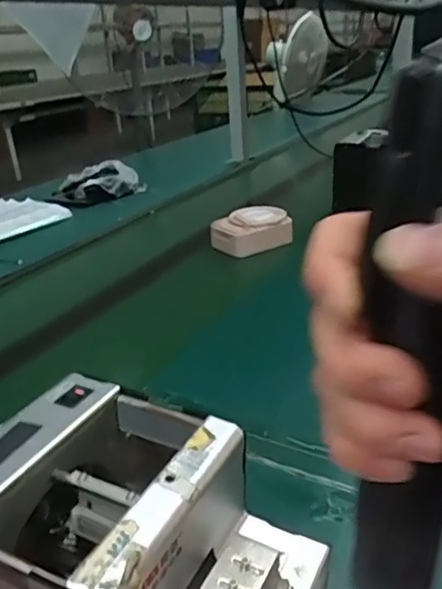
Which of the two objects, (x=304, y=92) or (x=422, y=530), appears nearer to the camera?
(x=422, y=530)

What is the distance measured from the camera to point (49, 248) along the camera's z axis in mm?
1079

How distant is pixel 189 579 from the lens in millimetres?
309

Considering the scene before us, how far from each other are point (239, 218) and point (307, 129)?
4.332 feet

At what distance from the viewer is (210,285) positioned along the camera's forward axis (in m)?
1.00

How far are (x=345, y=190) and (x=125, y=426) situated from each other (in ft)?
2.78

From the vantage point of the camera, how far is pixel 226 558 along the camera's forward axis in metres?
0.29

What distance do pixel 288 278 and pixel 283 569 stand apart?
0.74 metres

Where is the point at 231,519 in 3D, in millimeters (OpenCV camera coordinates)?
(6, 134, 343)

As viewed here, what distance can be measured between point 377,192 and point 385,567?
94.1cm

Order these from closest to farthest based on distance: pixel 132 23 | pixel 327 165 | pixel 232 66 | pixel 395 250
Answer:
pixel 395 250, pixel 327 165, pixel 232 66, pixel 132 23

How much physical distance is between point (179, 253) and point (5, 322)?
327 millimetres

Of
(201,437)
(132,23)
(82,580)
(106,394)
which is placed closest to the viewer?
(82,580)

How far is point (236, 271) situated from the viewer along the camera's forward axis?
100.4 centimetres

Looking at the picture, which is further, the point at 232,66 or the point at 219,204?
the point at 232,66

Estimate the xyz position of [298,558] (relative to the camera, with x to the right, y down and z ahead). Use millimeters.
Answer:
(43, 147, 318)

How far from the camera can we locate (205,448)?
305mm

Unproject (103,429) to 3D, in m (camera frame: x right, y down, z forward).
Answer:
(-0.072, 0.083, 0.360)

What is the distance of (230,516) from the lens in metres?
0.34

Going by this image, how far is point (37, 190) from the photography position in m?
1.41

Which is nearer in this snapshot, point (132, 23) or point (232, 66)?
point (232, 66)

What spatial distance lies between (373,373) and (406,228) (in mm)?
48

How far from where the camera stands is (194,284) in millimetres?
990
